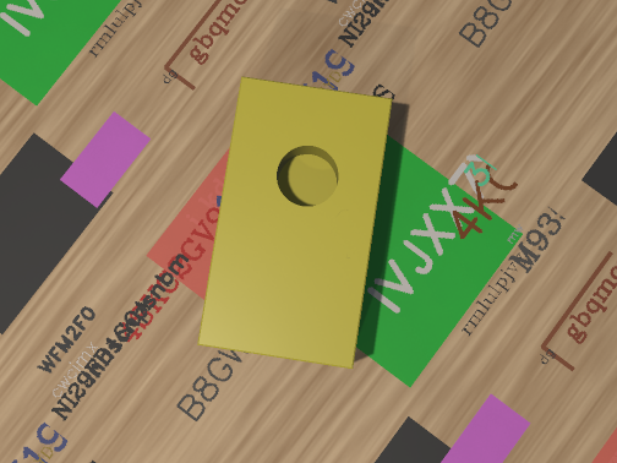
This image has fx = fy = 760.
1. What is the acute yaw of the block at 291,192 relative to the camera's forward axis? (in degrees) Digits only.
6
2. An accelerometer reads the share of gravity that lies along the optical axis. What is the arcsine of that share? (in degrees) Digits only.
82
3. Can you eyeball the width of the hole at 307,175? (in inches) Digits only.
0.8
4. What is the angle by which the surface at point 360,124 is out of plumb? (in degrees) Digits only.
90
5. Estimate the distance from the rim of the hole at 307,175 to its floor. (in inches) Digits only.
0.5
